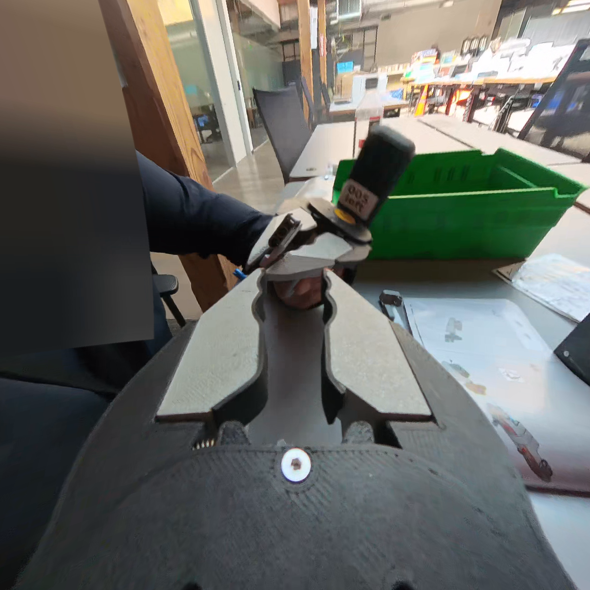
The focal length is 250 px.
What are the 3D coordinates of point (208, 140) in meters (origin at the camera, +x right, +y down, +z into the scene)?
(-1.493, -2.671, 4.273)

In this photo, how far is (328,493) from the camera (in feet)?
0.150

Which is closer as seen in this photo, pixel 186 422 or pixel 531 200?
pixel 186 422

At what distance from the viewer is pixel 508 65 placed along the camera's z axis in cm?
314.3

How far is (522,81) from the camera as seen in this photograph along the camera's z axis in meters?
2.205

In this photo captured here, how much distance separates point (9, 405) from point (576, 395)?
0.438 metres

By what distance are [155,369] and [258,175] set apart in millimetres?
4262

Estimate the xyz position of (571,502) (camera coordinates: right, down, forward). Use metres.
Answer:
(0.174, 0.131, 0.156)

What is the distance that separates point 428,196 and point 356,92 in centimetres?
372.2

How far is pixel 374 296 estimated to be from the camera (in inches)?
12.94

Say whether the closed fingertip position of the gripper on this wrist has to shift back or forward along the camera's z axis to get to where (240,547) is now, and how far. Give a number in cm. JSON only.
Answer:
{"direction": "back", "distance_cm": 11.3}

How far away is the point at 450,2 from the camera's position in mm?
4747

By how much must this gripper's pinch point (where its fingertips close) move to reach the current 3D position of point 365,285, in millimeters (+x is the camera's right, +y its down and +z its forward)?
(100, 0, 196)

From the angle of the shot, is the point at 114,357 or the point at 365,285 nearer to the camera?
the point at 114,357

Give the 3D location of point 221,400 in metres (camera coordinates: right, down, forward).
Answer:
(-0.020, 0.028, 0.066)

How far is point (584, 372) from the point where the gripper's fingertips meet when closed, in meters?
0.264

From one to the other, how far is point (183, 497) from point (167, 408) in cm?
2.4

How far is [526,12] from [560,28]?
0.768 meters

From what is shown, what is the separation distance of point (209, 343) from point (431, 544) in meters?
0.072

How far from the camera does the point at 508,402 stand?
0.190 metres

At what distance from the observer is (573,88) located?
1104 millimetres

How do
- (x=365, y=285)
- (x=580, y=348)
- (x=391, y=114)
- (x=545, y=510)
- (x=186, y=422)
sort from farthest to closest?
(x=391, y=114), (x=365, y=285), (x=580, y=348), (x=545, y=510), (x=186, y=422)

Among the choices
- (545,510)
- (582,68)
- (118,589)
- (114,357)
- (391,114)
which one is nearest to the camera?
(118,589)

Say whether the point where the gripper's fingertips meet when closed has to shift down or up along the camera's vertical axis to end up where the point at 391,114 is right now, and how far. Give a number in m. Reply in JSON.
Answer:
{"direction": "up", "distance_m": 1.745}

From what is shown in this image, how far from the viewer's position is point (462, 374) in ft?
0.712

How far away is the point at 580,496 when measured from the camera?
158 mm

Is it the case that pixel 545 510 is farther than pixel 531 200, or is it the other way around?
pixel 531 200
